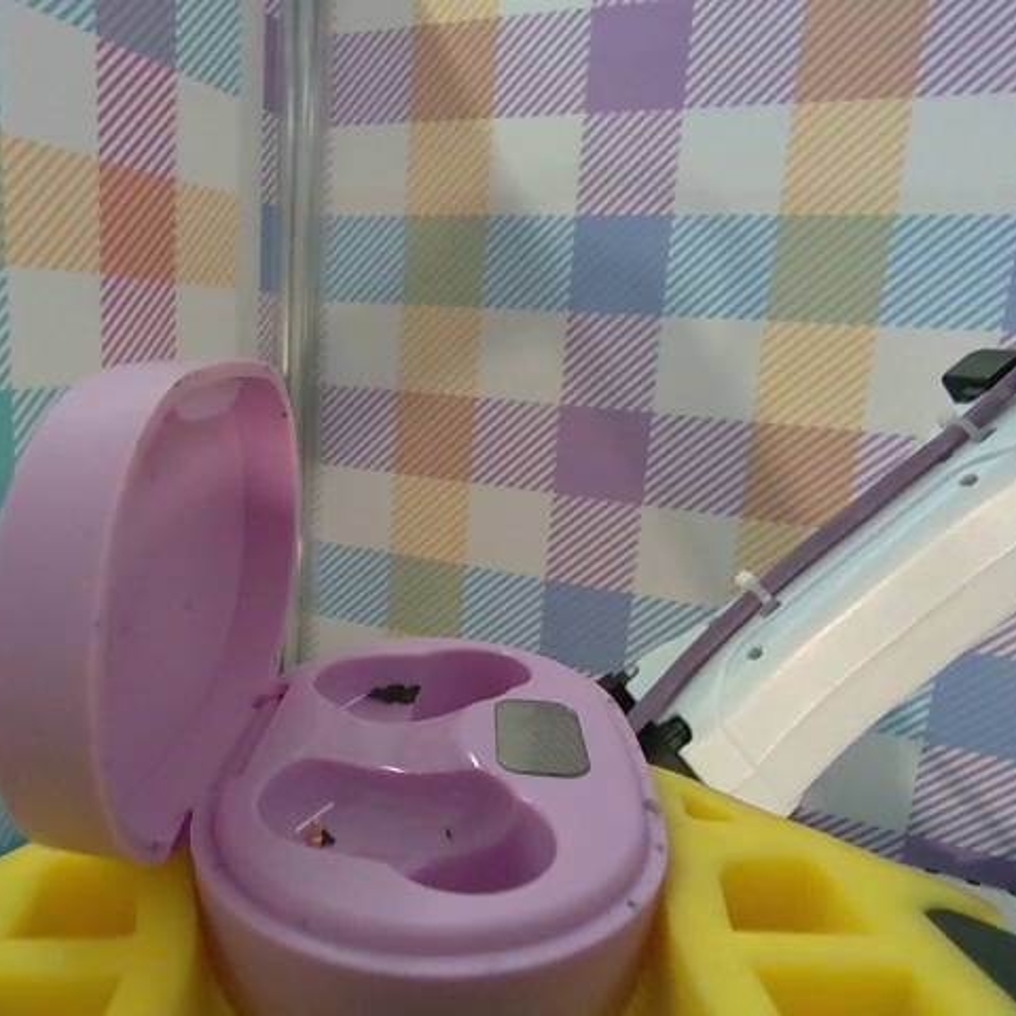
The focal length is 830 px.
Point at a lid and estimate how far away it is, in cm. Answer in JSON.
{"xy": [144, 549], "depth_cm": 7.0}
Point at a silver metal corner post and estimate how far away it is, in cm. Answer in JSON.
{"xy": [303, 62], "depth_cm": 82.4}
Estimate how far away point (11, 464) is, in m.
0.612
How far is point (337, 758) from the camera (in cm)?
7.6
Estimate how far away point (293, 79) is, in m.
0.830
